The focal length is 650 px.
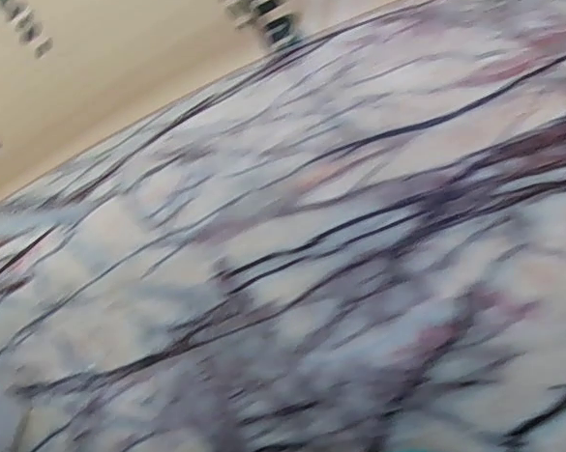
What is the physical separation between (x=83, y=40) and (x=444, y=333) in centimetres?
36.9

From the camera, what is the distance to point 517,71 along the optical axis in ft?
1.13

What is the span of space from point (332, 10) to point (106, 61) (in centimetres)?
18.1

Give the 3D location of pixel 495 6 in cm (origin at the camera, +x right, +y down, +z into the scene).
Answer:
(13.7, -14.9, 39.6)

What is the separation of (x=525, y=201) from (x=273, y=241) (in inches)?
5.14

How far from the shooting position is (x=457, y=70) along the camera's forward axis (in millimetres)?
368

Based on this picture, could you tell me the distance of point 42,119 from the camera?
20.59 inches

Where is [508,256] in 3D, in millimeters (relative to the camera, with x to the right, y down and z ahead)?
(96, 12, 268)

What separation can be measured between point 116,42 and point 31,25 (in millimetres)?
71

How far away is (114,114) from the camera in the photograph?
1.738 ft

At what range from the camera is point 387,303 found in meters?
0.28

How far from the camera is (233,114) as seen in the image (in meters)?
0.44

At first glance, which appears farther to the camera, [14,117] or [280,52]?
[14,117]

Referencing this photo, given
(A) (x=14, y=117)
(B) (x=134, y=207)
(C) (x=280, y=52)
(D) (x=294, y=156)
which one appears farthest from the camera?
(A) (x=14, y=117)

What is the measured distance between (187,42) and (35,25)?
0.12m

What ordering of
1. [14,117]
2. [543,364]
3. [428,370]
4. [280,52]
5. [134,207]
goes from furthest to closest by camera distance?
1. [14,117]
2. [280,52]
3. [134,207]
4. [428,370]
5. [543,364]

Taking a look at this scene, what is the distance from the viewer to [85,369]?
345 mm

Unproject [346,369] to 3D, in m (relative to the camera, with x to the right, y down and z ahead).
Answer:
(0.027, 0.060, 0.269)

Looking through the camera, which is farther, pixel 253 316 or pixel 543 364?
pixel 253 316

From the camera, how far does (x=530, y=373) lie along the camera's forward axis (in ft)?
0.75

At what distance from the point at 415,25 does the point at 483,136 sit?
0.433 feet

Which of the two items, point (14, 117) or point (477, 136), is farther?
point (14, 117)

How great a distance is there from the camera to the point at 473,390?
9.31 inches
